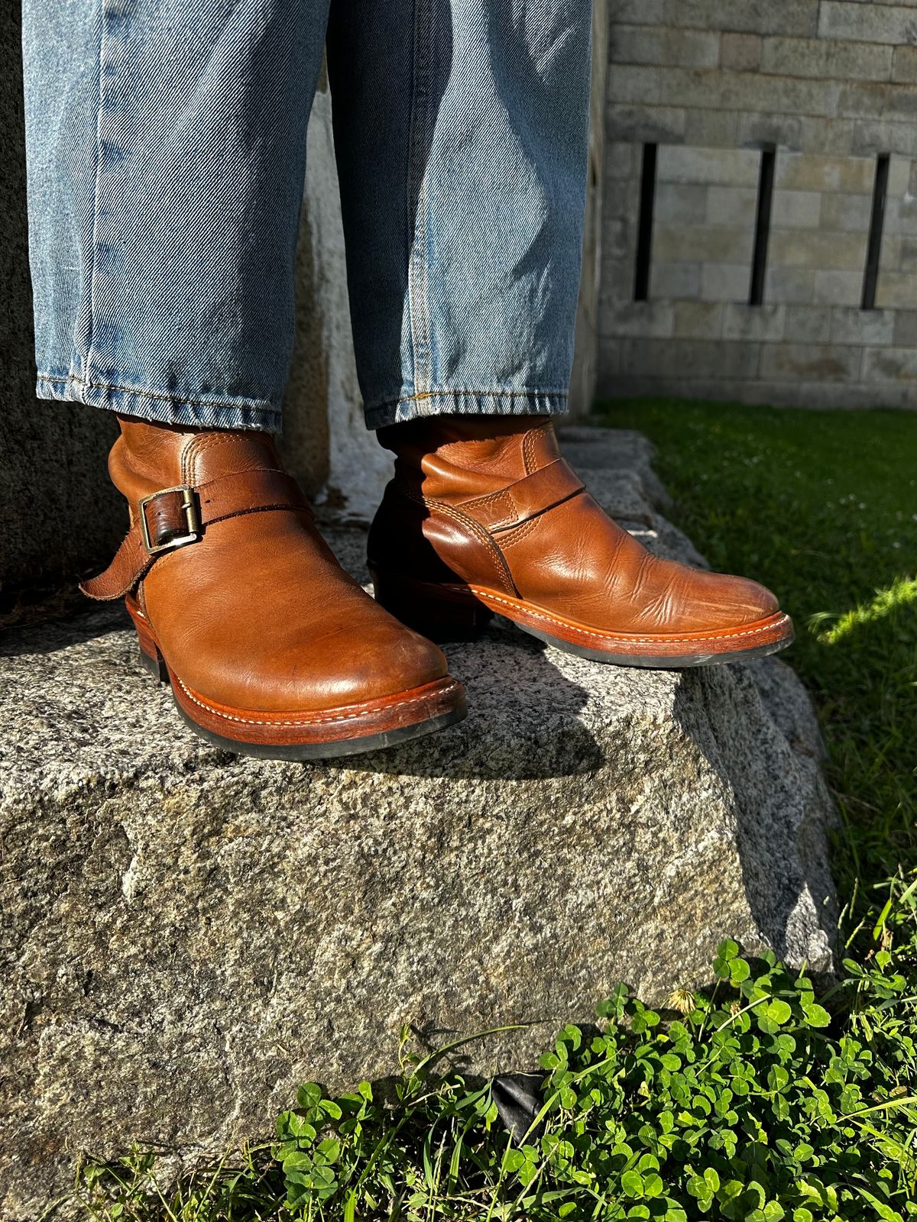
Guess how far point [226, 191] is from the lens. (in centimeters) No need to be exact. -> 71 centimeters
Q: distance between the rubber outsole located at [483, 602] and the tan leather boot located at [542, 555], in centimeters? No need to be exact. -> 7 centimeters
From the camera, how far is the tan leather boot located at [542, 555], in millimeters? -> 854 millimeters
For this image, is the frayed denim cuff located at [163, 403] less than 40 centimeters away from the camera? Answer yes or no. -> No
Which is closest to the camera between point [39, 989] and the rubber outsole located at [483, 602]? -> Point [39, 989]
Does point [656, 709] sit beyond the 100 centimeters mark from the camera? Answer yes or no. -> No
